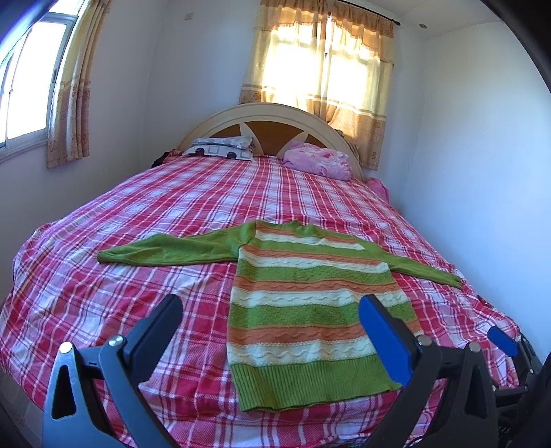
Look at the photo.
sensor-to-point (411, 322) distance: 1.2 ft.
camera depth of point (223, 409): 0.7 ft.
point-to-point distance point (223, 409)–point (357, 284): 1.2 ft.
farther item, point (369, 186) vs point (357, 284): Point (369, 186).
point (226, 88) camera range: 6.1 ft.
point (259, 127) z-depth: 6.6 ft.
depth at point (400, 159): 6.9 ft.
